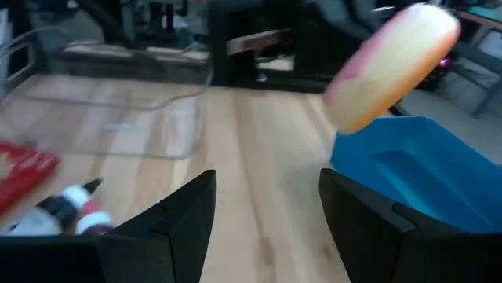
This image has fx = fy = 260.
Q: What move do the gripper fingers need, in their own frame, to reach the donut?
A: It needs 0.062 m right, 0.046 m up and 0.038 m forward.
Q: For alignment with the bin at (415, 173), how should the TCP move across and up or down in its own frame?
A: The sideways and vertical offset from the gripper's axis to the bin at (415, 173) is 0.258 m right and 0.140 m down.
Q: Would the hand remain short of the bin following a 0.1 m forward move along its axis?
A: yes
